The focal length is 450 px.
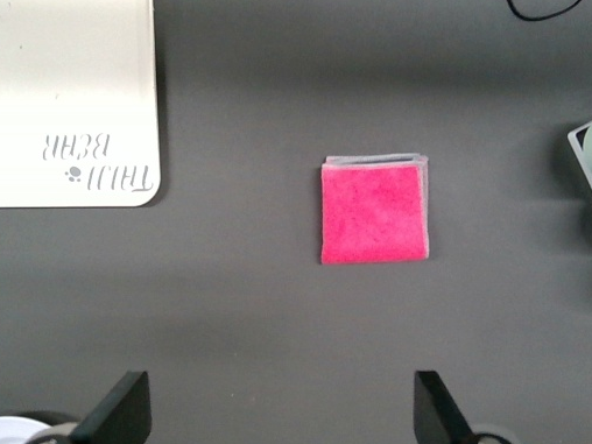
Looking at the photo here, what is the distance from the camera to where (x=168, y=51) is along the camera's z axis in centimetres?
51.9

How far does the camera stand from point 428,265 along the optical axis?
52.7cm

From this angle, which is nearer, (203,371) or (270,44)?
(270,44)

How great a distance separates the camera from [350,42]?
50.6 cm

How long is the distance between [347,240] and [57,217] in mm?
351

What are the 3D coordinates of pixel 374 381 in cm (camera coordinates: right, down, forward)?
(9.6, 19.5, 54.5)

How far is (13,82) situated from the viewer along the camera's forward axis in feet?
1.75

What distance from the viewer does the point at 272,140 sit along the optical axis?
0.52 m

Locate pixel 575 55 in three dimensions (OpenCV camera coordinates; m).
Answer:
(0.309, -0.185, 0.493)

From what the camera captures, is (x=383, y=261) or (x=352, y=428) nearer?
(x=383, y=261)

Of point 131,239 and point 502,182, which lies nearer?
point 502,182

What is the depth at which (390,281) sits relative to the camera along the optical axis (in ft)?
1.74

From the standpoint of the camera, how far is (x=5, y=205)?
550 mm

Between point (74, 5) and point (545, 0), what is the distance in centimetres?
52.9

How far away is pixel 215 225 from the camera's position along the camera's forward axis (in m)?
0.54

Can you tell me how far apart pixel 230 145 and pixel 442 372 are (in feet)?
1.22

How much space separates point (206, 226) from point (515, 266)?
0.37 meters

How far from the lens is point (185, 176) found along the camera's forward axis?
20.99 inches

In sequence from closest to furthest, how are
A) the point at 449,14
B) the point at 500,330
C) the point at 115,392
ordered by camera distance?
1. the point at 115,392
2. the point at 449,14
3. the point at 500,330

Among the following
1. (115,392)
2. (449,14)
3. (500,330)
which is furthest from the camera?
(500,330)

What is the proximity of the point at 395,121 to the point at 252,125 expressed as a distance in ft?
0.54

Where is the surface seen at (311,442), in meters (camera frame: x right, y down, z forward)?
(0.020, 0.276, 0.559)

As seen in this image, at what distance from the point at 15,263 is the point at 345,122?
0.44 metres
